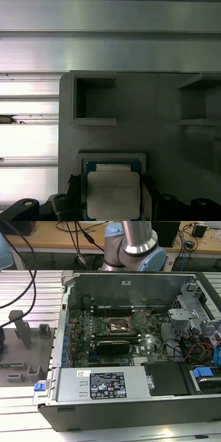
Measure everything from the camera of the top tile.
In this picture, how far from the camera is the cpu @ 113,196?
142 mm
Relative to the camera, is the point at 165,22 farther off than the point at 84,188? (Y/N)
Y
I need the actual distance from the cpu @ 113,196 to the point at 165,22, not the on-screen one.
166 mm
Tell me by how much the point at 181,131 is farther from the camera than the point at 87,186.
28 mm
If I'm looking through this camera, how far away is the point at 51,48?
169 mm
